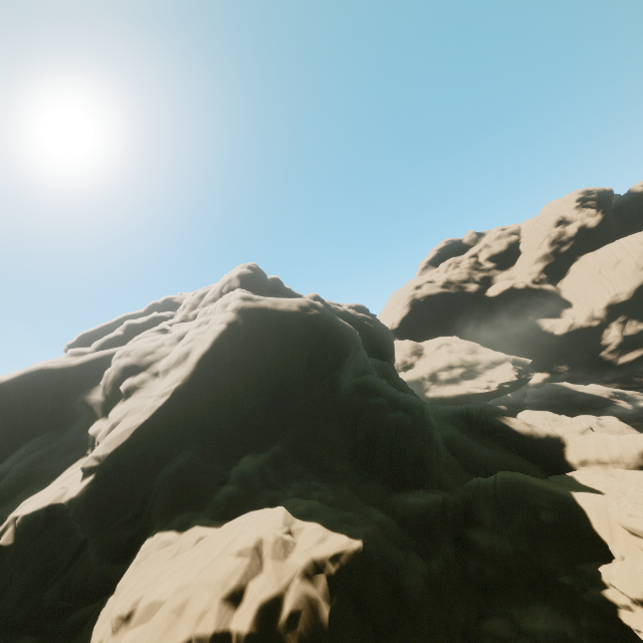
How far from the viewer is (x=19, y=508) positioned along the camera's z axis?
54.9 ft

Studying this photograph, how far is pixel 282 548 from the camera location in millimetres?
10828

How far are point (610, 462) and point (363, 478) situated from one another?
22315mm

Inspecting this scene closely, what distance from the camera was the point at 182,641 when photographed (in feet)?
28.8

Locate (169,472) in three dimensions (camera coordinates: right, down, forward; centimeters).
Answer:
(-770, 765, 1627)

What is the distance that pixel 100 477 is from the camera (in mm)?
16031

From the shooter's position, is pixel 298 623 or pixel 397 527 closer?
pixel 298 623

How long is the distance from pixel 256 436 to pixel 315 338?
899 centimetres

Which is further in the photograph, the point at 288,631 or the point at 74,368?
the point at 74,368

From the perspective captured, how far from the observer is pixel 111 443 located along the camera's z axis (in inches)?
683

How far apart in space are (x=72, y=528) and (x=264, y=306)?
59.7ft

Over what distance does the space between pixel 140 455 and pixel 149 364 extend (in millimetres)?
9937

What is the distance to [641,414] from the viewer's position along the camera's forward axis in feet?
195

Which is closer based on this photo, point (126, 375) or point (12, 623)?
point (12, 623)

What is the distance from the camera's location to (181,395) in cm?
2033

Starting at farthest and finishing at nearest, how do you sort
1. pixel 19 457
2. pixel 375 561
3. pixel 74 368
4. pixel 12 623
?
pixel 74 368, pixel 19 457, pixel 12 623, pixel 375 561

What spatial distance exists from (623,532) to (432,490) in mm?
8415

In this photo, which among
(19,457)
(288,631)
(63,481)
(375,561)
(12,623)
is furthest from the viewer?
(19,457)

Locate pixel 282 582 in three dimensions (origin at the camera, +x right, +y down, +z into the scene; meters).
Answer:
(-1.17, 7.87, 9.71)

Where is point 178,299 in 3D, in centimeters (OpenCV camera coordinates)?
(-2072, -313, 4653)

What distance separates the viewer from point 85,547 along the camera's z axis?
50.0 feet

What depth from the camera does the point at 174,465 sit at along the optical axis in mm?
16594

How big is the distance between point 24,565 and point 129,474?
5164 mm
